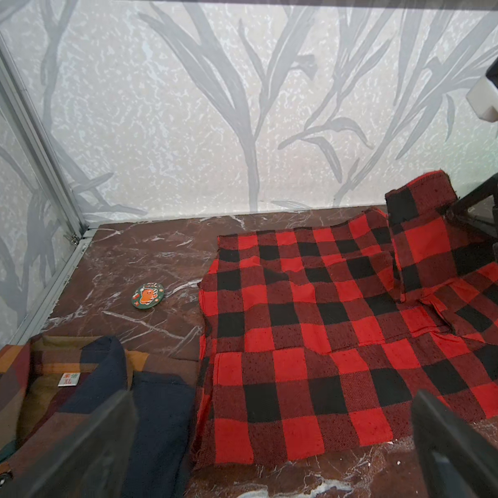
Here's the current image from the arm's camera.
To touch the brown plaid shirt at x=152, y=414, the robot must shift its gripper 11.6 cm to the left, 17.2 cm down and 11.7 cm forward.
